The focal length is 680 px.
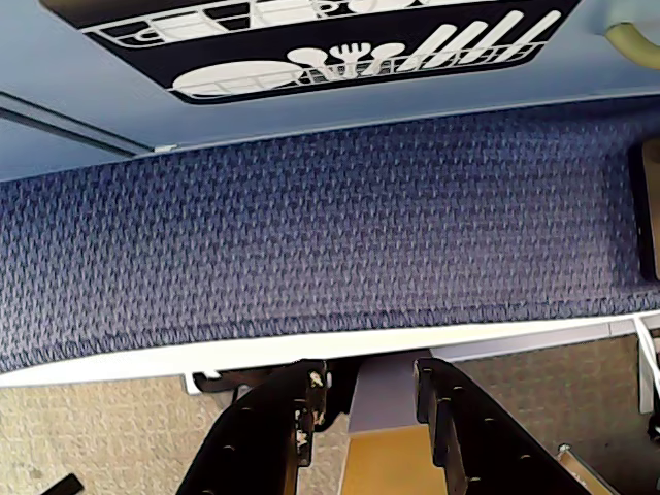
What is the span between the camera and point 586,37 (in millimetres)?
250

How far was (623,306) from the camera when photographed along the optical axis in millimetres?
359

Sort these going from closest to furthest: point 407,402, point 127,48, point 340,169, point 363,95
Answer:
point 127,48 → point 363,95 → point 340,169 → point 407,402

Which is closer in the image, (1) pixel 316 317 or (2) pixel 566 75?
(2) pixel 566 75

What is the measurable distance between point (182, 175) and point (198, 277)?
5.4cm

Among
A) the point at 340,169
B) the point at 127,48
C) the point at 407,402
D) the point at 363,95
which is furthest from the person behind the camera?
the point at 407,402

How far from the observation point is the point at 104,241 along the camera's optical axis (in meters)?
0.356

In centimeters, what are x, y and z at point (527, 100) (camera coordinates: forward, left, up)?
(33.5, -8.7, 7.2)

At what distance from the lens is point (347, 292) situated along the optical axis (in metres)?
0.354

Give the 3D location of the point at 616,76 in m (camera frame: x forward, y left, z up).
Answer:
(0.308, -0.123, 0.078)

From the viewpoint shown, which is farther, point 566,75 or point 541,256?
point 541,256

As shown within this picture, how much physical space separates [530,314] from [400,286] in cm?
7.1

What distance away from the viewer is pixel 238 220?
35.2 centimetres

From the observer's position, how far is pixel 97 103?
0.853 ft

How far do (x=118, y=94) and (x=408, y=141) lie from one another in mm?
152

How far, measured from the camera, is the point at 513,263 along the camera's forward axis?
35.2 cm

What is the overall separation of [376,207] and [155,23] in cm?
17.9

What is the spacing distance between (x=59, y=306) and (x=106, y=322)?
2.8 centimetres

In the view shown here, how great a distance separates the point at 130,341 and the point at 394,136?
17.9 centimetres

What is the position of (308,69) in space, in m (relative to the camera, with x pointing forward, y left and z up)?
(0.251, 0.017, 0.065)

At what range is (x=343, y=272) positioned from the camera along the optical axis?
1.160 feet

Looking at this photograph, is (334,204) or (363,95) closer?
(363,95)

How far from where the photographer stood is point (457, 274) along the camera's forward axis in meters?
0.353
